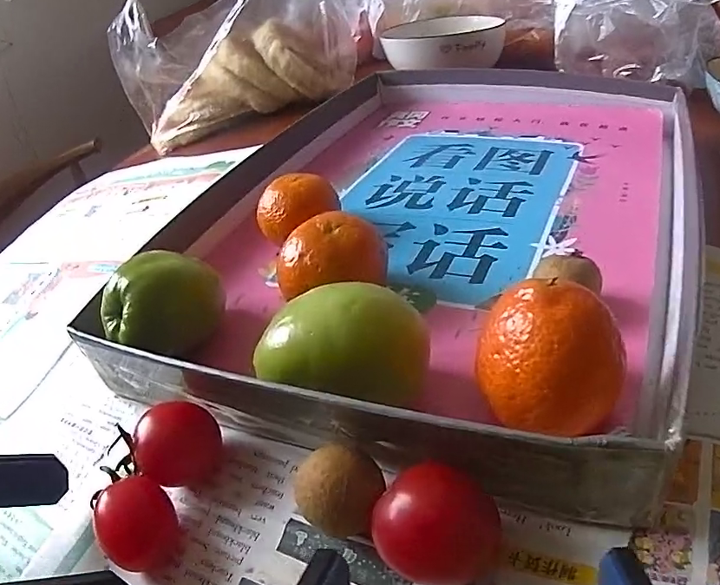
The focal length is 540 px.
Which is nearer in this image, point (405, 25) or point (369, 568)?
point (369, 568)

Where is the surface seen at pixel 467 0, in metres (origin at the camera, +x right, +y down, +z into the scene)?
(0.090, -0.311, 0.491)

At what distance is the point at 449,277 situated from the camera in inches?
8.38

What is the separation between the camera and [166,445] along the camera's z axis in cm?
15.9

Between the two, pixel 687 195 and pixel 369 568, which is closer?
pixel 369 568

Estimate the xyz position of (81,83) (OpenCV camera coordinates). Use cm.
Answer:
(-65.2, -50.8, 104.4)

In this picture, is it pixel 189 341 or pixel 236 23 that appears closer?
pixel 189 341

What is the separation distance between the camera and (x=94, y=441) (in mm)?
202

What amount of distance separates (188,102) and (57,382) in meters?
0.339

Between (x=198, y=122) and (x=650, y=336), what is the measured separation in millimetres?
469

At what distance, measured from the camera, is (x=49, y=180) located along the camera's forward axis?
3.139 feet

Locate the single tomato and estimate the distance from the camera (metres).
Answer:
(435, 522), 0.112 metres

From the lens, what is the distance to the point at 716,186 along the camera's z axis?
0.261 m

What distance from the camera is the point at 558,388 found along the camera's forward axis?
0.120 metres

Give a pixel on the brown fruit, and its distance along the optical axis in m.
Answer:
[340, 489], 0.129 m

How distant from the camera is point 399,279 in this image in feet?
0.718

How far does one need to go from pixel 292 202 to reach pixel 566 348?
152mm

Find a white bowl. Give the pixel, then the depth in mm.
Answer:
(444,42), 415 mm

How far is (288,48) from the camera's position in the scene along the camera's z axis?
46.7 cm

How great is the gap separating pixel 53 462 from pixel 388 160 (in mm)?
243
